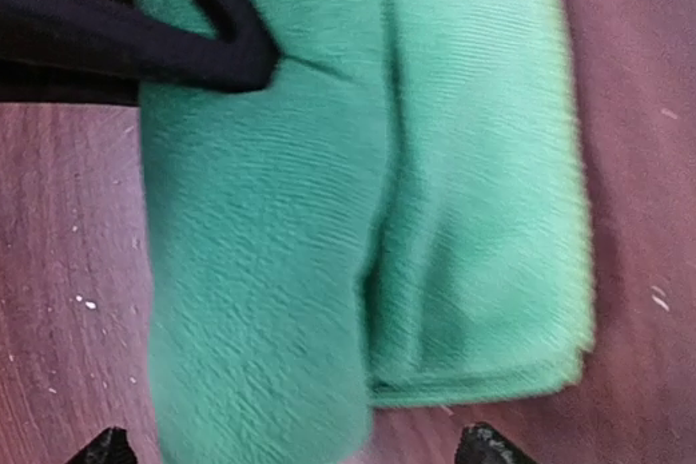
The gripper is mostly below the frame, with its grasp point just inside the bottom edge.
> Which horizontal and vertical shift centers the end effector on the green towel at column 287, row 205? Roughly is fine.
Adjust 2 millimeters left and 53 millimeters up.
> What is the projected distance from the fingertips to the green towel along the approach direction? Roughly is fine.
18 millimeters from the fingertips.
